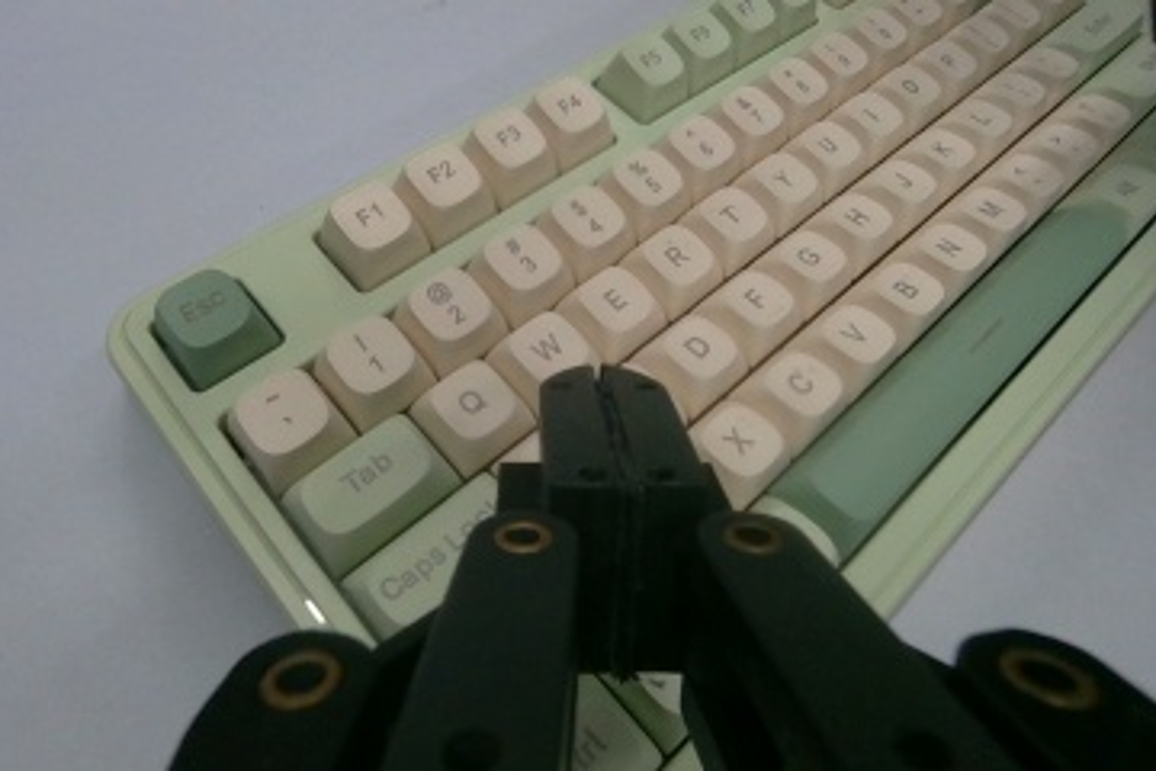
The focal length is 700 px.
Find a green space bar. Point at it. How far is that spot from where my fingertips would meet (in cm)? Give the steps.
Where the fingertips would meet: pixel (583, 432), depth ≈ 11.4 cm
Green space bar: pixel (846, 483), depth ≈ 12.8 cm
Forward = object depth − fingertip depth = 12.8 − 11.4 = 1.4 cm
Right of the fingertips ≈ 5.0 cm
Down from the fingertips ≈ 1.0 cm
Straight-line distance = √(forward² + right² + down²) = √(1.4² + 5.0² + 1.0²) = 5.3 cm
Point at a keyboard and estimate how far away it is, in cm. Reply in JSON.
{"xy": [833, 210], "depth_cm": 16.3}
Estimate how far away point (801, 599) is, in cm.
6.0
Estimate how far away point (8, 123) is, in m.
0.213
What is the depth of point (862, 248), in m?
0.158
